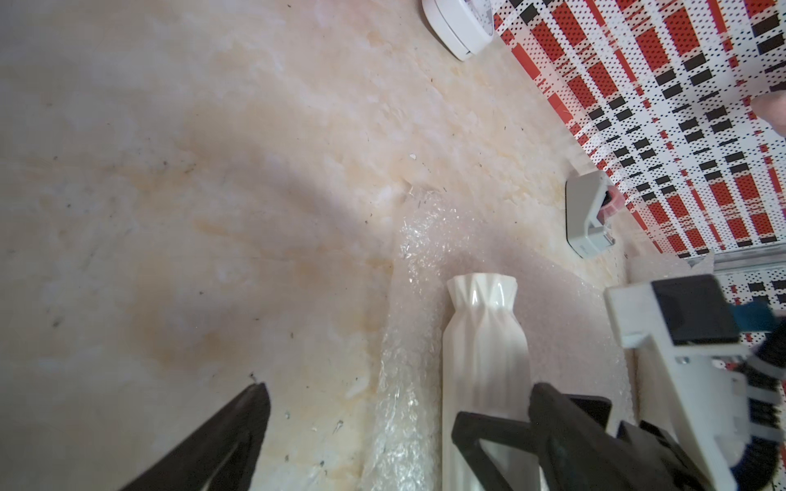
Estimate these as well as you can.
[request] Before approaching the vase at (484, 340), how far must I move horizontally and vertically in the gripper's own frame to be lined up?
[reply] right: 5.8 cm / down: 5.0 cm
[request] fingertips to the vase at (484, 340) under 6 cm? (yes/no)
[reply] no
